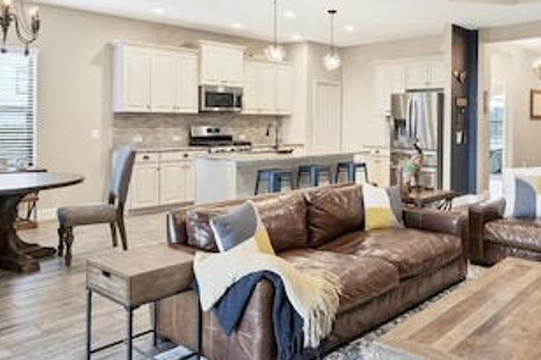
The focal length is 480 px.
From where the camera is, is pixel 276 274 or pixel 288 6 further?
pixel 288 6

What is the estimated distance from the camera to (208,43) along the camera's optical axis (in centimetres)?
786

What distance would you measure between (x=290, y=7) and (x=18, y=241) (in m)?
3.84

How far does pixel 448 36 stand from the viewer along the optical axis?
6.37m

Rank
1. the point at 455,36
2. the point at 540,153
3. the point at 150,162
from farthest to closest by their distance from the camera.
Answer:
the point at 540,153 > the point at 150,162 > the point at 455,36

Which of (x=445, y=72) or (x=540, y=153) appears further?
(x=540, y=153)

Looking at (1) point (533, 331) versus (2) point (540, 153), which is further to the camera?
(2) point (540, 153)

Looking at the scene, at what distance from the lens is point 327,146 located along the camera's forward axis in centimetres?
954

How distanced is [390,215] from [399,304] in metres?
0.91

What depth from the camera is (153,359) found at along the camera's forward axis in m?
2.90

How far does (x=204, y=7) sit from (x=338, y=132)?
406cm

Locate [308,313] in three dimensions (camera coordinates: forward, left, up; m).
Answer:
(2.49, -0.21, -0.64)

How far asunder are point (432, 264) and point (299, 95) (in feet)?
20.3

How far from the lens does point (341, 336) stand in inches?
113

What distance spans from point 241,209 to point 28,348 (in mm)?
1427

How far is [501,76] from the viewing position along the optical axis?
8065mm

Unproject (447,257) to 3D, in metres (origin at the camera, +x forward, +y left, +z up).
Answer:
(3.55, -1.35, -0.59)

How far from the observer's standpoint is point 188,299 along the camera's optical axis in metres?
2.88

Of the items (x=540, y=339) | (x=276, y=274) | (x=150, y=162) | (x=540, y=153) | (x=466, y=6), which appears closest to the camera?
(x=540, y=339)

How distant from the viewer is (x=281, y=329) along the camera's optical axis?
2506mm

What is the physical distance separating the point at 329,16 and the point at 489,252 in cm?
405

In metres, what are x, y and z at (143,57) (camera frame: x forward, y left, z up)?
(7.34, 1.76, 1.83)

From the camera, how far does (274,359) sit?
257 centimetres
